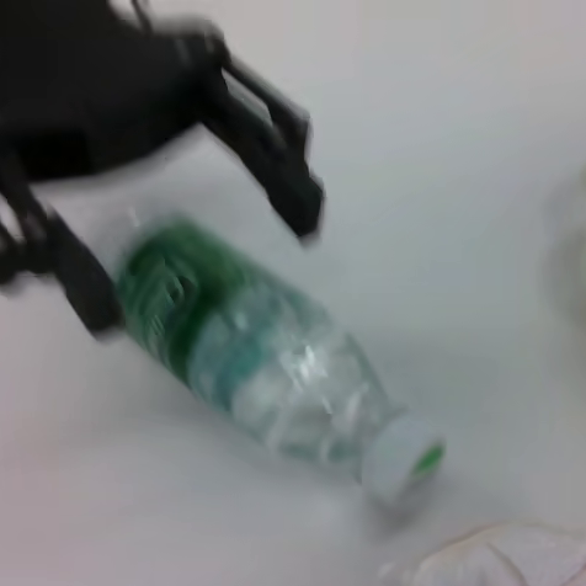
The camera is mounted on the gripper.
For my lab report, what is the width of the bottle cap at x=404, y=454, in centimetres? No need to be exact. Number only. 3
